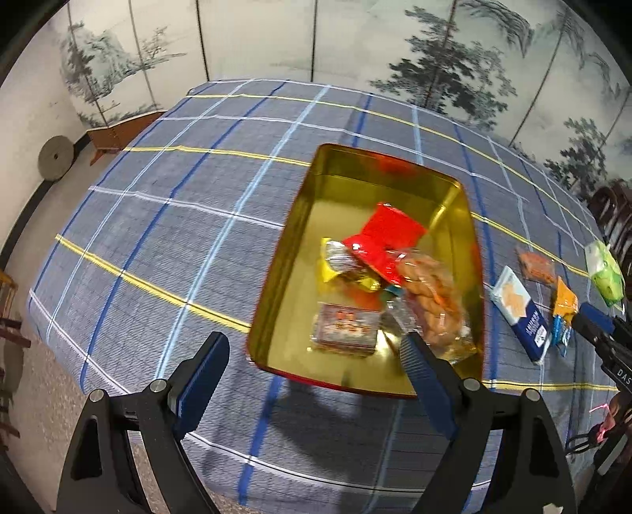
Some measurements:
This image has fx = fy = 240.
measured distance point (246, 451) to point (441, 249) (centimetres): 28.0
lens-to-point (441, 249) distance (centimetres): 25.0
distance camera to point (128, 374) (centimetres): 16.7
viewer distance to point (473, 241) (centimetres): 20.2
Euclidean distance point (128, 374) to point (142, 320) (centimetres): 5.8
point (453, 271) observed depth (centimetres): 23.6
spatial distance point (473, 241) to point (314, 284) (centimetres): 16.3
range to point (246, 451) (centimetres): 15.0
